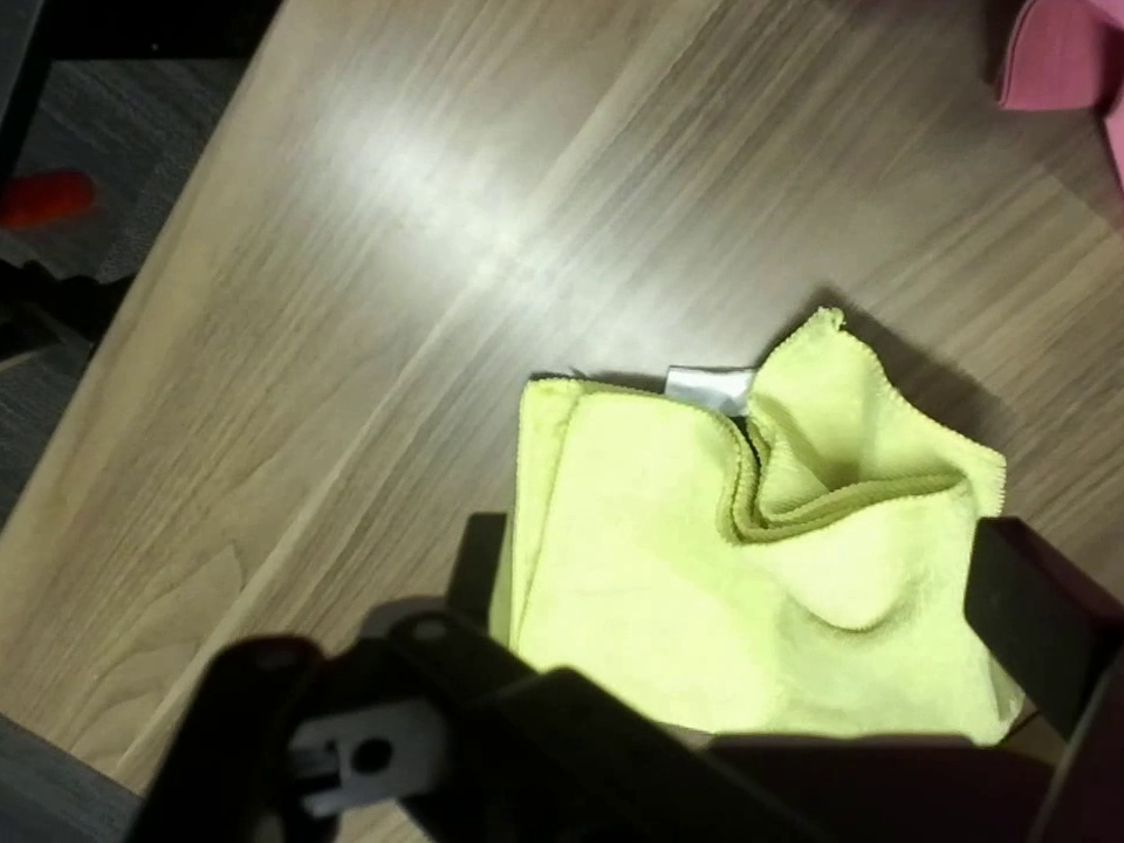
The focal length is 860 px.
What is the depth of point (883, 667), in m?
0.315
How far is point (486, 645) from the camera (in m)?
0.112
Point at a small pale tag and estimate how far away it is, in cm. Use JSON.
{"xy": [706, 388], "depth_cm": 33.5}
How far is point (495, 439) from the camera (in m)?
0.355
